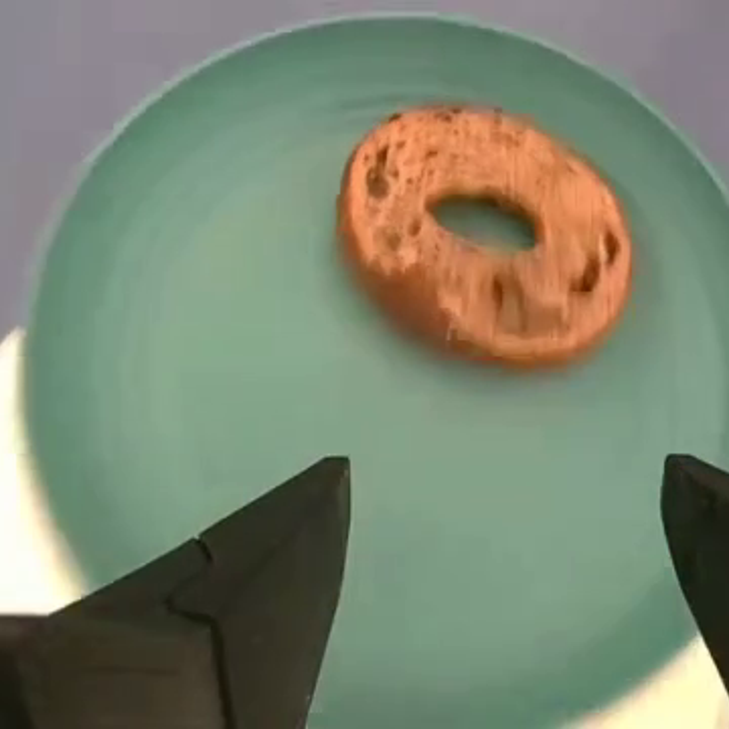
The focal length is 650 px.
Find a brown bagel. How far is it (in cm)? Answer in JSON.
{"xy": [489, 233], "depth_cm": 23.9}
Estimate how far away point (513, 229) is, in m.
0.24
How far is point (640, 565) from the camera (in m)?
0.22
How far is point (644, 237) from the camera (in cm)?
24.9
